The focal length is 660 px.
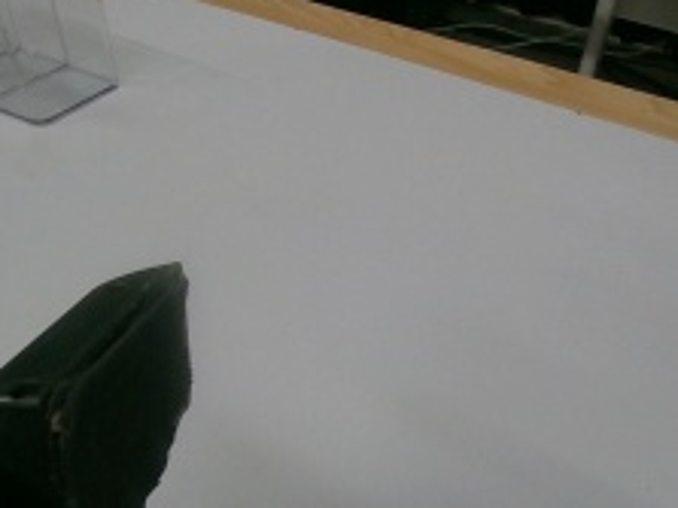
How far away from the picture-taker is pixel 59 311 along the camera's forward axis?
253mm

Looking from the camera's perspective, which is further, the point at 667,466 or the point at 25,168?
the point at 25,168

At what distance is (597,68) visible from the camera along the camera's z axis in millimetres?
1587

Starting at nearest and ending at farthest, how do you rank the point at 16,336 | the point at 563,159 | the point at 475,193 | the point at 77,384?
the point at 77,384
the point at 16,336
the point at 475,193
the point at 563,159

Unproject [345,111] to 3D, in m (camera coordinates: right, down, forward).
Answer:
(0.004, -0.080, 0.375)

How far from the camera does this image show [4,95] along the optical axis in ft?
1.161

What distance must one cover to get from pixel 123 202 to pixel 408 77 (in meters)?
0.196

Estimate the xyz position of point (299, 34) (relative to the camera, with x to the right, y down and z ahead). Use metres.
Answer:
(-0.026, -0.148, 0.453)

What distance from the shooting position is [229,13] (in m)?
0.479

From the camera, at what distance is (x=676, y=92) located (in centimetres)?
175.4

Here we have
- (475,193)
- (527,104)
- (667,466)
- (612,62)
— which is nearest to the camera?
(667,466)

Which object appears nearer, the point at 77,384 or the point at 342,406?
the point at 77,384

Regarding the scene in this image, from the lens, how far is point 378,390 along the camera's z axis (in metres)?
0.228

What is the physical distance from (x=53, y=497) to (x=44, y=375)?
0.012 metres

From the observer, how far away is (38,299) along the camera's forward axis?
10.14 inches

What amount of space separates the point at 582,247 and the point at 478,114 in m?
0.122

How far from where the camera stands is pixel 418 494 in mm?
198

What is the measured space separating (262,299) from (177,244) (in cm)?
5.0

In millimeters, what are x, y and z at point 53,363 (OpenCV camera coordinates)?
(-29, 11, 69)

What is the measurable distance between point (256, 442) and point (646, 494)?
0.404ft

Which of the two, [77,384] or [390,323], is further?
[390,323]

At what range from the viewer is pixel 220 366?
234 mm

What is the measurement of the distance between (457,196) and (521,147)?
6.2 cm
